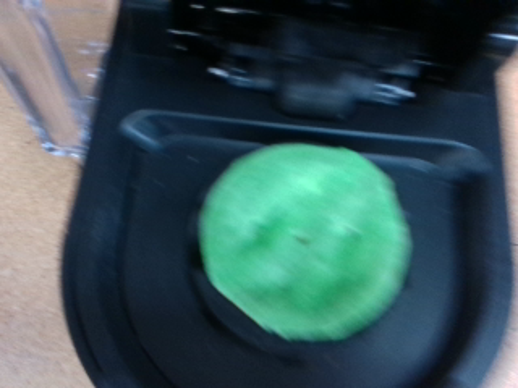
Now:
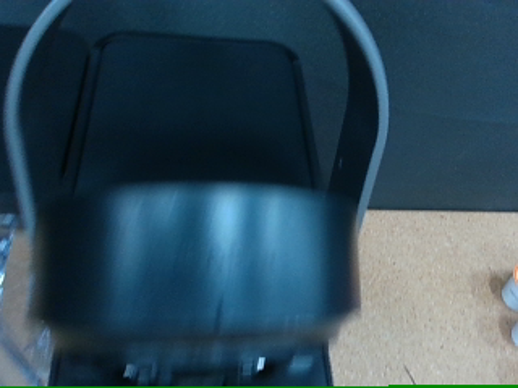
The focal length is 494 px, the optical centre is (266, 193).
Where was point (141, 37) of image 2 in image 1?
out of view
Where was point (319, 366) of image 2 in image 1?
[482, 111]
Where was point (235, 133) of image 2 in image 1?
out of view
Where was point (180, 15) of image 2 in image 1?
out of view
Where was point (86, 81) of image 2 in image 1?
out of view
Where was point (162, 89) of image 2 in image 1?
out of view
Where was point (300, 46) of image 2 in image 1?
out of view
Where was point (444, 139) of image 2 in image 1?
out of view
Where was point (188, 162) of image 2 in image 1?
out of view
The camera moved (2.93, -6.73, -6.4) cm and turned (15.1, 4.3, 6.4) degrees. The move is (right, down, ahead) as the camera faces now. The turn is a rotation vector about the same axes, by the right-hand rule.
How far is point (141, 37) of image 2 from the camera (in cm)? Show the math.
In image 1: out of view, so can't triangulate
Estimated depth ≈ 29.1 cm
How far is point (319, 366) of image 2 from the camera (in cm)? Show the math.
In image 1: (482, 111)
Lens distortion: small
Corrected for the turn = (482, 111) rotated by (-15.1, -4.3, -6.4) degrees = (434, 222)
Disparity in y = 222 − 366 = -144 px
Pixels from centre = 222 − 193 = 29 px
Depth = (focal length × move down − pixels from centre × move ahead) ÷ disparity = (494 × (-6.73) − 29 × (-6.4)) ÷ (-144) = (-3324.62 − (-185.6)) ÷ (-144) = -3139.02 ÷ (-144) = 21.8 cm
